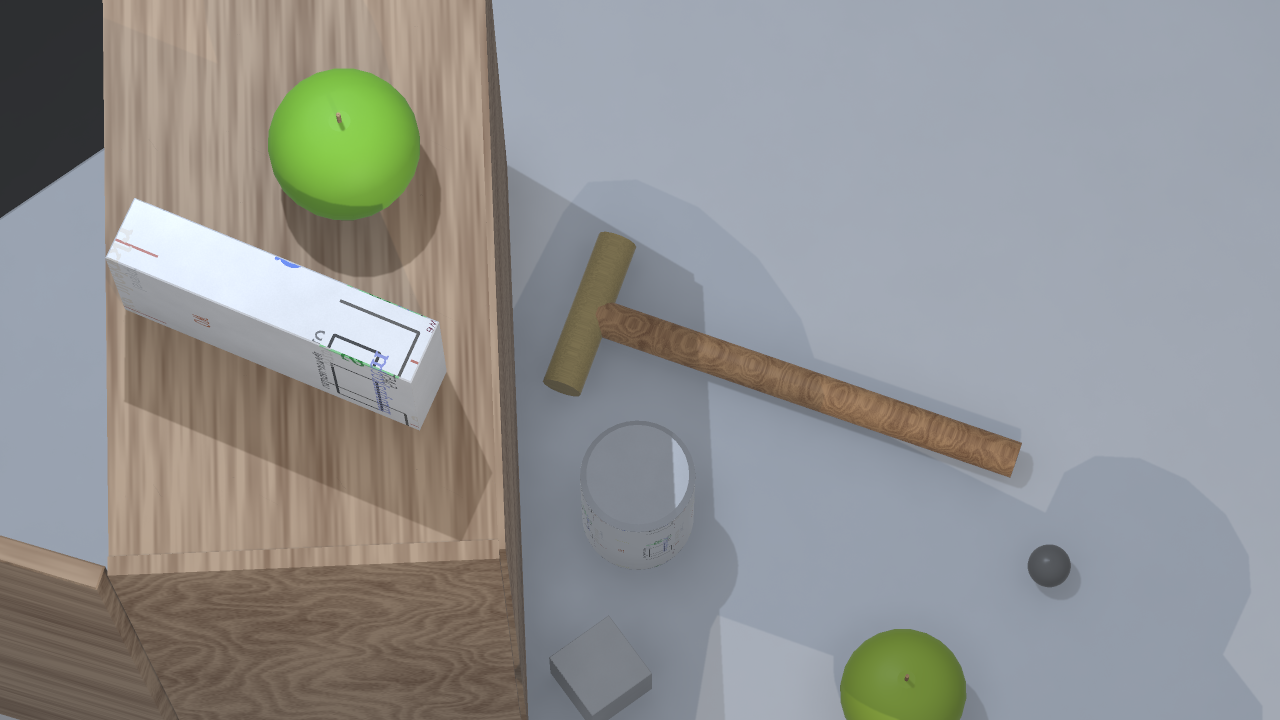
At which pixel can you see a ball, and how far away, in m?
[1049, 565], 2.871 m

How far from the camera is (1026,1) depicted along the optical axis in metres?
3.01

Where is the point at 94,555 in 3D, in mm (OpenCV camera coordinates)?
(-362, 130, 2902)

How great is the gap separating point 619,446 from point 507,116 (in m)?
0.30

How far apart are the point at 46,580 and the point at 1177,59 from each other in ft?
3.21

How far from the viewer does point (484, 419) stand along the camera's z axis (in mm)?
2401

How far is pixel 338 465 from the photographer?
2.39 meters

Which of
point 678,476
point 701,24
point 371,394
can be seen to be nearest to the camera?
point 371,394

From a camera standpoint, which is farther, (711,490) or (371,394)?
(711,490)

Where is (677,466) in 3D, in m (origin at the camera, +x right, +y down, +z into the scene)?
(0.024, 0.068, 2.805)

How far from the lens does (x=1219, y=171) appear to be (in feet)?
9.77

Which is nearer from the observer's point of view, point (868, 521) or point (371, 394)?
point (371, 394)

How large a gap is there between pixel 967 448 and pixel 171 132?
683mm

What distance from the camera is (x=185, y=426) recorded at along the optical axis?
2.40 metres

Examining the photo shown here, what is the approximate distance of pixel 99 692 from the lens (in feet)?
8.79

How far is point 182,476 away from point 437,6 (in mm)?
306

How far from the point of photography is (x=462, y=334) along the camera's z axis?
7.921 ft

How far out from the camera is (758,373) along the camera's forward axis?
2.91 m
